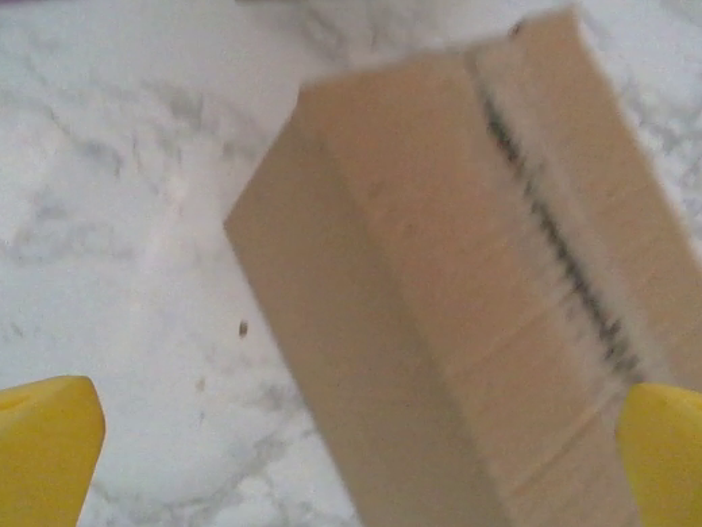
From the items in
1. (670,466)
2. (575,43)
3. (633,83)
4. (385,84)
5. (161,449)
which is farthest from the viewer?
(633,83)

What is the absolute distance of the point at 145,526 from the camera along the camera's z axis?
10.33 inches

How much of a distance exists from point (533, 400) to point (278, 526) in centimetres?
18.0

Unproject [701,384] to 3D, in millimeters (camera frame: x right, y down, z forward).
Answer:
(136, 47, 204)

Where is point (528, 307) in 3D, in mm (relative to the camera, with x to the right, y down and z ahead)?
(60, 15, 180)

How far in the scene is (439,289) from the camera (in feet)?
0.547

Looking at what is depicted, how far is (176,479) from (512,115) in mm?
236

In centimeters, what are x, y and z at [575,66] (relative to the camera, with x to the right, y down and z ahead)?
(9.4, -8.2, 21.5)

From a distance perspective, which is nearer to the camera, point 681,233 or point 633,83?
point 681,233

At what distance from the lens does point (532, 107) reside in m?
0.200

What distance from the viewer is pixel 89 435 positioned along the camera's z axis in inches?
3.70

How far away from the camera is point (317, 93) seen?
0.536ft

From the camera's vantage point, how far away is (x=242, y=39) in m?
0.343

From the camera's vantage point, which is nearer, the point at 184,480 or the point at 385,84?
the point at 385,84

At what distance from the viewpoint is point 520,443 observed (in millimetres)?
167

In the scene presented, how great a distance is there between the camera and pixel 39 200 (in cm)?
27.4

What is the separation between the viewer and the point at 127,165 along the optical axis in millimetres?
296

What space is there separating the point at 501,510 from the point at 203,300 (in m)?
0.193

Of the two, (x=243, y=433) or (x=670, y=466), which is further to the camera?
(x=243, y=433)

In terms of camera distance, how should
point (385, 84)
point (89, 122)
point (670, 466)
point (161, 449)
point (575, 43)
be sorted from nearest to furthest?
point (670, 466) < point (385, 84) < point (575, 43) < point (161, 449) < point (89, 122)

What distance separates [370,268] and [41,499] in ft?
0.365

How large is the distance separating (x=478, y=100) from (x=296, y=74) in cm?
19.6

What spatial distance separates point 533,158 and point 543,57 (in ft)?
0.152
